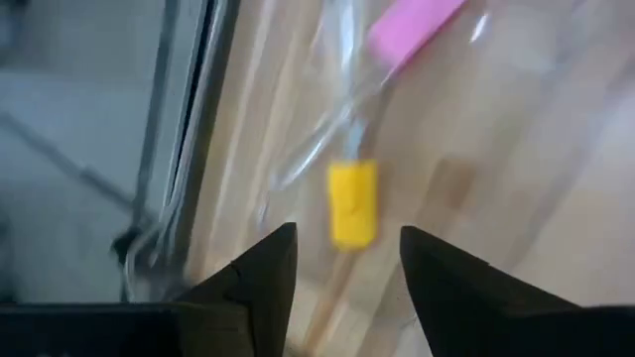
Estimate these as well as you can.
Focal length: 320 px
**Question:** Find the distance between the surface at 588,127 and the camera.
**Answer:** Estimated at 16.4 cm.

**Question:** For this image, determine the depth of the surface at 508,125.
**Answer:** Around 17.8 cm.

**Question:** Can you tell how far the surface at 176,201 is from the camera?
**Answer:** 29.7 cm or so.

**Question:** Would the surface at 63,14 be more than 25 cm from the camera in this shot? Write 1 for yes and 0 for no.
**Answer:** 1

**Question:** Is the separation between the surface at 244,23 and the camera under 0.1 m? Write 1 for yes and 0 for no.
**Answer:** 0

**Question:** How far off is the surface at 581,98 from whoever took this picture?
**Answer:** It's about 16.3 cm away.

